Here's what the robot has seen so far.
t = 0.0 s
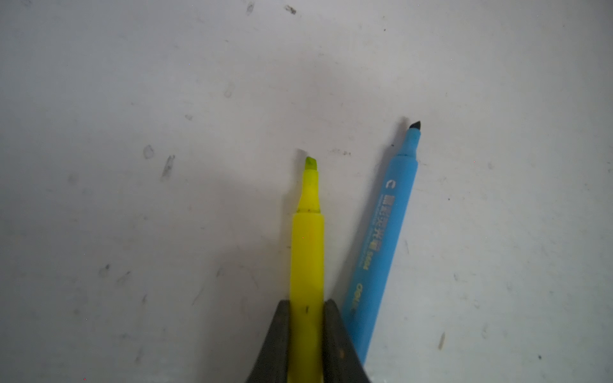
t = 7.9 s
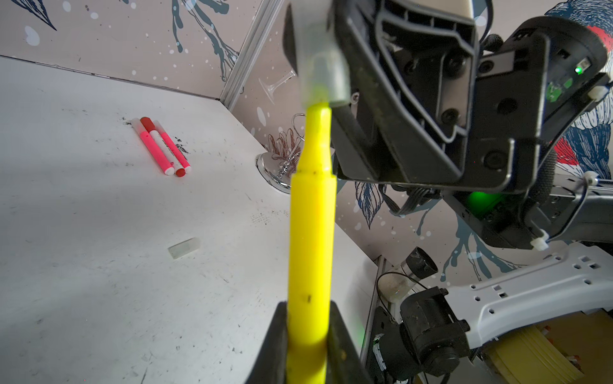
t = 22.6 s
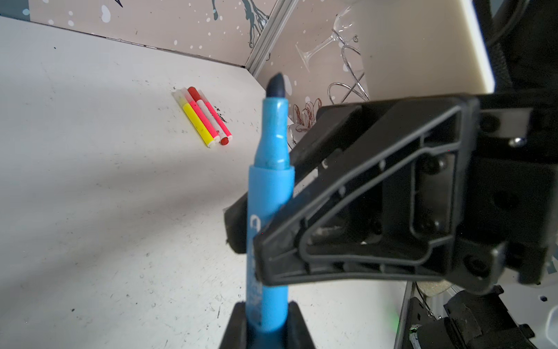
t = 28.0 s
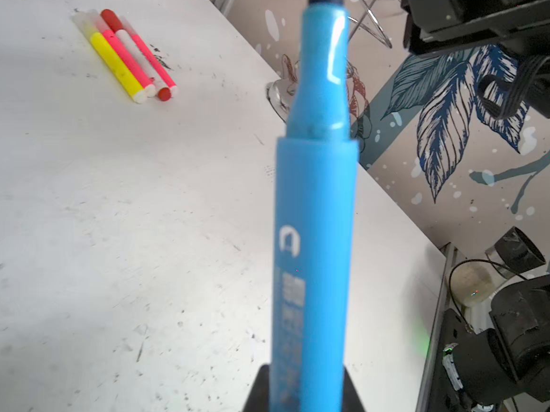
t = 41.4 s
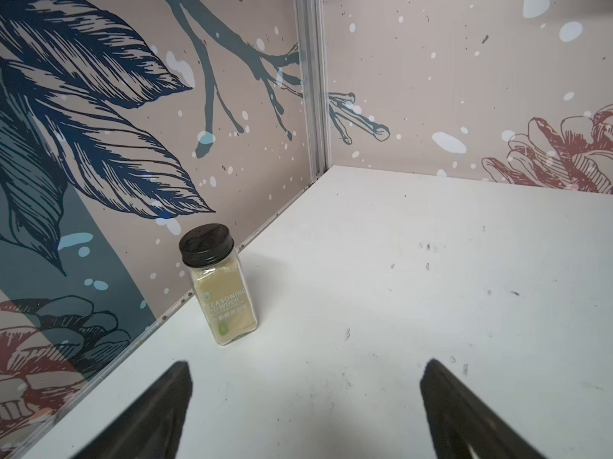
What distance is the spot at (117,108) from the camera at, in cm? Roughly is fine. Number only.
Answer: 27
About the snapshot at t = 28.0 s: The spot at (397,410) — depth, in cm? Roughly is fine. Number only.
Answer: 30
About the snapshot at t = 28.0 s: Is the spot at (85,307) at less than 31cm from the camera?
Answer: Yes
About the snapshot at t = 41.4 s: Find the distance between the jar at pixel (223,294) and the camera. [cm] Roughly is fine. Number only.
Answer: 23
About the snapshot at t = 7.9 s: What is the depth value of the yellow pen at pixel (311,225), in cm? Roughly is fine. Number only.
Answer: 7
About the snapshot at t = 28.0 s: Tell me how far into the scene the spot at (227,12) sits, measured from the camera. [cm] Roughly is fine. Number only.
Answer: 76
